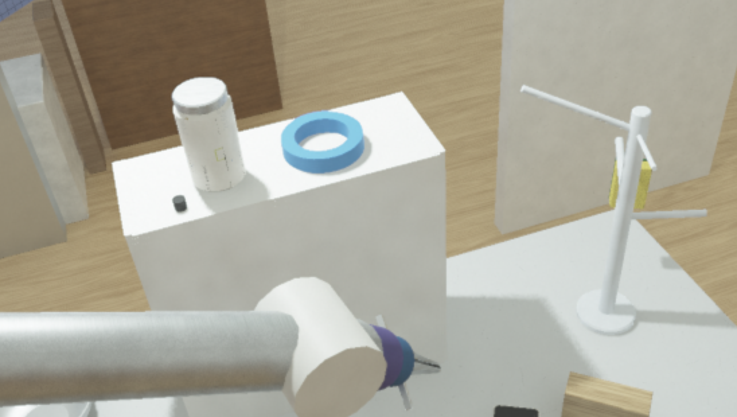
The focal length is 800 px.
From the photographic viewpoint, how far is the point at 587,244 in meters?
1.563

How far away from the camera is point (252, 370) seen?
28.00 inches

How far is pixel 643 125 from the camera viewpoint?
1148 mm

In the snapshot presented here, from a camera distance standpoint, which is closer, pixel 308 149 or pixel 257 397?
pixel 308 149

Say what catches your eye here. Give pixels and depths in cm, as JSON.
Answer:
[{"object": "jar", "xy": [209, 133], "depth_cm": 98.7}, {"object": "block", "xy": [607, 405], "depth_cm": 120.2}]

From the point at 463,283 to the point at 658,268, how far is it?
1.200 ft

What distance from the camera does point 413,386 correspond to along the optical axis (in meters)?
1.330

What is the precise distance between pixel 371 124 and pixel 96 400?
60.5cm

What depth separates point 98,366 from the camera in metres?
0.647

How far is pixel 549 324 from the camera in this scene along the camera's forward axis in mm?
1412

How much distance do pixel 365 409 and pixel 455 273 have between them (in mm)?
347

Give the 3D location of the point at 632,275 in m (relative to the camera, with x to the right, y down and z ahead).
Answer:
(0.492, 0.124, 1.491)

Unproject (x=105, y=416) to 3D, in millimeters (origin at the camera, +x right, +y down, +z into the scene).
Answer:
(-436, 345, 1326)

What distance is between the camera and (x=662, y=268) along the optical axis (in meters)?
1.499

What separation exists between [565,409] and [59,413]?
2.709ft

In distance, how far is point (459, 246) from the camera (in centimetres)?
295.1
